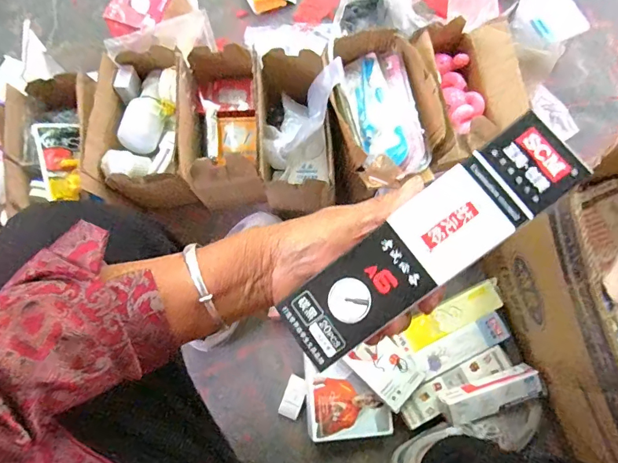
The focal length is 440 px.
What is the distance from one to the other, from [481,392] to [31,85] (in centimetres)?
80.4

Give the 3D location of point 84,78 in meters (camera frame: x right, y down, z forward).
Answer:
(-0.333, -0.226, 0.648)

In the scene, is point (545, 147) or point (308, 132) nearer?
point (545, 147)

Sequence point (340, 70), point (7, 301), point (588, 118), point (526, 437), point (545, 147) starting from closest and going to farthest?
1. point (545, 147)
2. point (7, 301)
3. point (340, 70)
4. point (526, 437)
5. point (588, 118)

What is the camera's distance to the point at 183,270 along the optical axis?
11.01 inches

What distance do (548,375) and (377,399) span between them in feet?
0.792

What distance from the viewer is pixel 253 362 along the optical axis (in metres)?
0.717

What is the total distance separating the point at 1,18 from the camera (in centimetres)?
89.8

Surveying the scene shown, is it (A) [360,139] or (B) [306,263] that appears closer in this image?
(B) [306,263]

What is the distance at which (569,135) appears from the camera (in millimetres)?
786

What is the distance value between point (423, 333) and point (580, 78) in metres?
0.538

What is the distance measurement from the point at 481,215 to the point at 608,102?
2.486 ft

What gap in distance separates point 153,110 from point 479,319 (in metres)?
0.597

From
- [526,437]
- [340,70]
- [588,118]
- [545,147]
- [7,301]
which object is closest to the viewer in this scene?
[545,147]

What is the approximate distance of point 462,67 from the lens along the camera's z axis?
0.708m

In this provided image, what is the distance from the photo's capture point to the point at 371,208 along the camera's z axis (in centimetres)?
26.4

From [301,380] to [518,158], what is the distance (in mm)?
559

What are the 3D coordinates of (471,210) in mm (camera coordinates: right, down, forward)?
(87, -11, 234)

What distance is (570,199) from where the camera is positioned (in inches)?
19.21

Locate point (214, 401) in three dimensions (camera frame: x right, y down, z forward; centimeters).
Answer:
(-15.2, 27.4, 70.5)

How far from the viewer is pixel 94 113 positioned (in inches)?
24.94

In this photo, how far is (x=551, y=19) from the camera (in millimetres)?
741

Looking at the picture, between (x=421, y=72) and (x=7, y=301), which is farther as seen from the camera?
(x=421, y=72)
